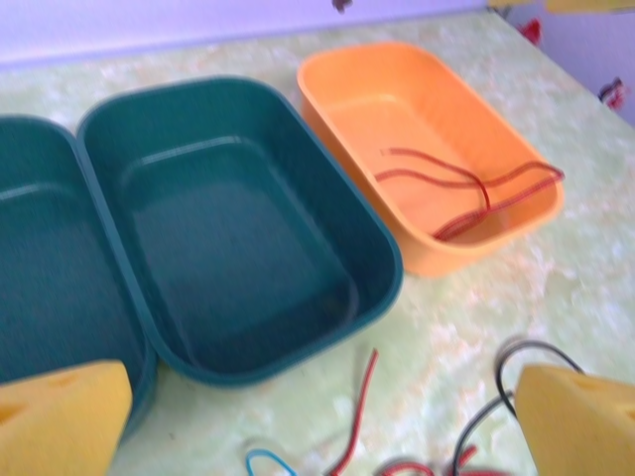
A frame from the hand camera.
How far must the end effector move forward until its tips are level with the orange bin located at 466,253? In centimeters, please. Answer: 16.4 cm
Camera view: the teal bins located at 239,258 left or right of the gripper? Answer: left
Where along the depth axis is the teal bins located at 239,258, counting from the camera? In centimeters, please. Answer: 30.9 cm
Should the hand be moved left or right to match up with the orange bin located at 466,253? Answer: right
